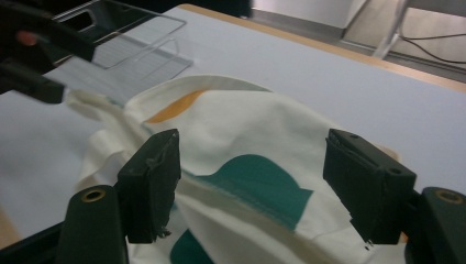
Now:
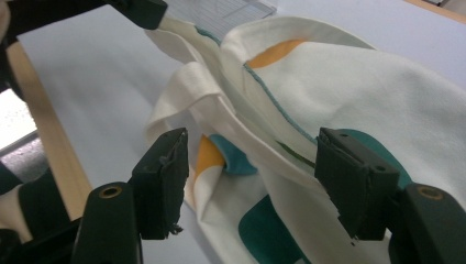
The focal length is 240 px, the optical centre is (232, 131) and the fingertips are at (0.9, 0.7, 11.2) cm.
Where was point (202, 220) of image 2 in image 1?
[134, 256]
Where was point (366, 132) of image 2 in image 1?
[259, 154]
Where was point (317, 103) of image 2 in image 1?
[216, 139]
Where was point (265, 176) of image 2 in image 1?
[184, 212]
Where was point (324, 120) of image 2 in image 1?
[224, 152]
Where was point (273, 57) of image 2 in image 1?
[181, 108]
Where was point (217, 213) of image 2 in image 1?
[148, 248]
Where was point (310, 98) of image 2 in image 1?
[211, 136]
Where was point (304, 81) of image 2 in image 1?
[206, 123]
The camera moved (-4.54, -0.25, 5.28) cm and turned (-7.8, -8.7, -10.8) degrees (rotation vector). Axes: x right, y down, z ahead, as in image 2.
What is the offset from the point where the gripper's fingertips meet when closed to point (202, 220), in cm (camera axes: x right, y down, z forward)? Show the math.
In image 1: (134, 256)
Lens distortion: small
With the camera's turn undone = (134, 256) rotated by (7.8, 8.7, 10.8) degrees = (162, 197)
Shift in x = 162 - 202 = -40 px
Pixels from centre = 162 - 232 = -70 px
Depth = (focal length × move right - pixels from centre × move ahead) / shift = (240 × (-4.54) - (-70) × 5.28) / (-40) = (-1089.6 - (-369.6)) / (-40) = -720 / (-40) = 18.0 cm
Right of the camera = (x - centre x) × depth / focal length = (202 - 232) × 18.0 / 240 = -2.2 cm
Down from the camera = (y - centre y) × depth / focal length = (220 - 131) × 18.0 / 240 = 6.7 cm
Offset = (right, down, depth) - fingertips = (-2.2, 6.7, 18.0) - (0.9, 0.7, 11.2) = (-3.1, 6.0, 6.8) cm
Between the fingers? no
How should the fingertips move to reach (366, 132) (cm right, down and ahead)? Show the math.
In image 1: (259, 154)
Lens distortion: small
With the camera's turn undone = (259, 154) rotated by (7.8, 8.7, 10.8) degrees = (295, 130)
Shift in x = 295 - 366 = -71 px
Pixels from centre = 295 - 232 = 63 px
Depth = (focal length × move right - pixels from centre × move ahead) / shift = (240 × (-4.54) - 63 × 5.28) / (-71) = (-1089.6 - 332.64) / (-71) = -1422.24 / (-71) = 20.0 cm
Right of the camera = (x - centre x) × depth / focal length = (366 - 232) × 20.0 / 240 = 11.2 cm
Down from the camera = (y - centre y) × depth / focal length = (132 - 131) × 20.0 / 240 = 0.1 cm
Offset = (right, down, depth) - fingertips = (11.2, 0.1, 20.0) - (0.9, 0.7, 11.2) = (10.3, -0.6, 8.8) cm
Between the fingers? no
